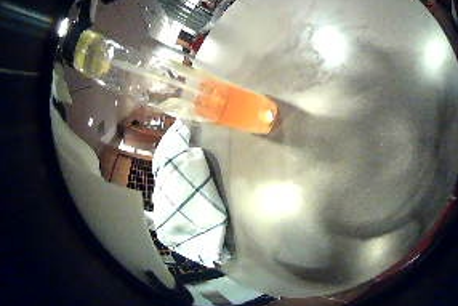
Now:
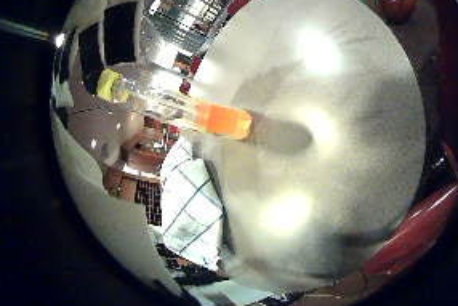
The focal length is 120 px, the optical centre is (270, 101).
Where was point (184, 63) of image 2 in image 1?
[187, 41]
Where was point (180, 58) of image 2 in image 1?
[182, 36]
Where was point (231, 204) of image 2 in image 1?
[236, 208]
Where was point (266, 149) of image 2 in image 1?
[296, 153]
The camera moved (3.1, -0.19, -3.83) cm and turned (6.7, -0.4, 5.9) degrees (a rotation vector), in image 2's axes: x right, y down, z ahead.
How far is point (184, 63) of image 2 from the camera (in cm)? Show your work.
Same point in image 1: (187, 41)
Lens distortion: too large to triangulate
Depth ≈ 379.3 cm
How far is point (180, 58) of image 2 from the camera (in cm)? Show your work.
Same point in image 1: (182, 36)
Lens distortion: too large to triangulate
Depth ≈ 368.7 cm
